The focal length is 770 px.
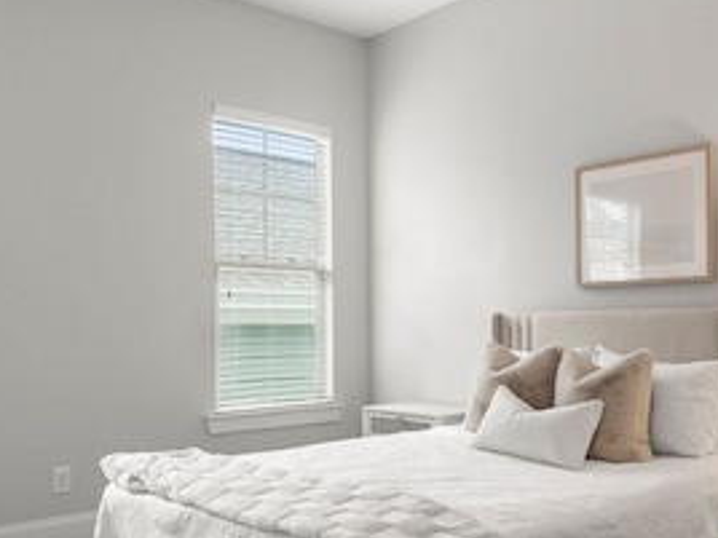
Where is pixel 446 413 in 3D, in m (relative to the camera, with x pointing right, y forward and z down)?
(0.51, 4.31, 0.83)

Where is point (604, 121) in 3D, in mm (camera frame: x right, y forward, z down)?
(1275, 3908, -753)

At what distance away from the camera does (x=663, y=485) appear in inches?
95.2

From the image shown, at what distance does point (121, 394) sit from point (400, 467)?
2.15 meters

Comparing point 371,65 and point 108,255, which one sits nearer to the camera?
point 108,255

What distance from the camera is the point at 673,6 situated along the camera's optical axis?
11.8 feet

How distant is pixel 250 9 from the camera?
508cm

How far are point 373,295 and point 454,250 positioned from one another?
0.85 m

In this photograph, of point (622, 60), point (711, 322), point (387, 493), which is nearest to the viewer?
point (387, 493)

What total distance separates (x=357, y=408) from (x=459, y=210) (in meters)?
1.55

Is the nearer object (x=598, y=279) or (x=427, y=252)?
(x=598, y=279)

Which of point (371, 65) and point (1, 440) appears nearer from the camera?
point (1, 440)

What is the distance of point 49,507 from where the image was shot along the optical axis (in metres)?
4.19

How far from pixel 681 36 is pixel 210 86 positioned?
269 cm

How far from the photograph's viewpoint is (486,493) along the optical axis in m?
2.38

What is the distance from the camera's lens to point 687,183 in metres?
3.45

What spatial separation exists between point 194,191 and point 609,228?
2.40 metres

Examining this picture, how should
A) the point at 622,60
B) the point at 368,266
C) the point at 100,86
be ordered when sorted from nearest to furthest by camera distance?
1. the point at 622,60
2. the point at 100,86
3. the point at 368,266

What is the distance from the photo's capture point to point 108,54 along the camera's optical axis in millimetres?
4562

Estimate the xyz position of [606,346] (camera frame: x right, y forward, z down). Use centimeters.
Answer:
(121, 358, 38)

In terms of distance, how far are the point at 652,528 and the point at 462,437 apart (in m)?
1.21

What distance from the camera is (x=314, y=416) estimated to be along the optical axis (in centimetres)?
511

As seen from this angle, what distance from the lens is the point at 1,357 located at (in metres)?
4.13
